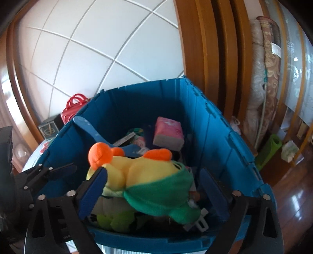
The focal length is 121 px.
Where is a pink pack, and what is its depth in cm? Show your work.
Location: (168, 135)
Edges: (154, 130), (183, 138)
Size in the image = √((183 − 154)² + (138 − 130)²) = 30 px
Real size ≈ 9.1 cm
Depth = focal length × real size ÷ size in the image = 121 × 9.1 ÷ 30 = 36.7 cm
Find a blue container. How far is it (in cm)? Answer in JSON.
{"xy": [225, 140], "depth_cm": 17.1}
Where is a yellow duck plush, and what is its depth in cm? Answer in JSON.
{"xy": [137, 176], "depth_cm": 14.3}
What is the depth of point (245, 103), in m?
0.678
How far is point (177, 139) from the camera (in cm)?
34.9
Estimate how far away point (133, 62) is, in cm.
67.1
